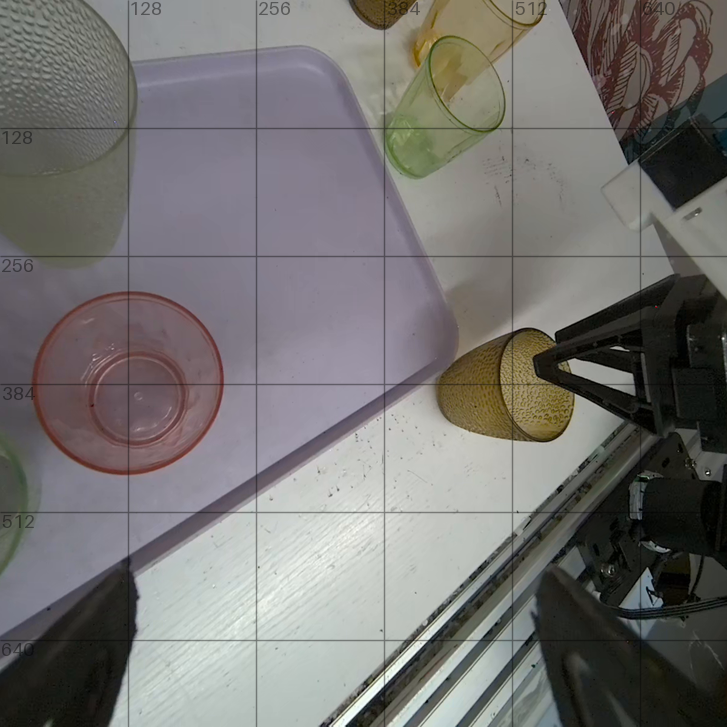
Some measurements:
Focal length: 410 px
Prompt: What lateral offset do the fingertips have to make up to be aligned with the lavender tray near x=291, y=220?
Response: Probably 2.9 centimetres left.

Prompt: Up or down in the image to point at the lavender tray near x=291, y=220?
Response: That's a move up.

